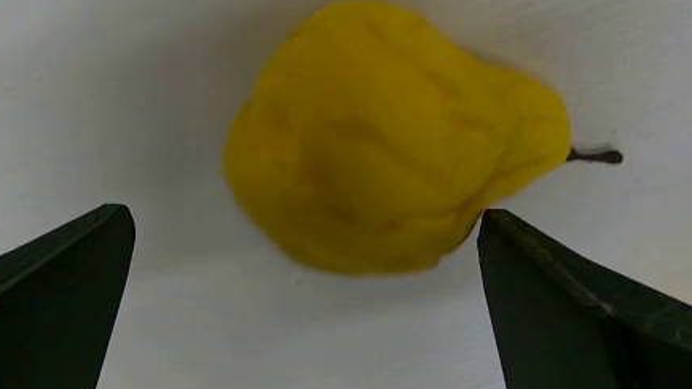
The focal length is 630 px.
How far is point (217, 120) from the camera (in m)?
0.177
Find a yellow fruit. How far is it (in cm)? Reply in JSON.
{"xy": [373, 144], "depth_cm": 13.3}
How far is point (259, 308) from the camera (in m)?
0.219
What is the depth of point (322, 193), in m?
0.137
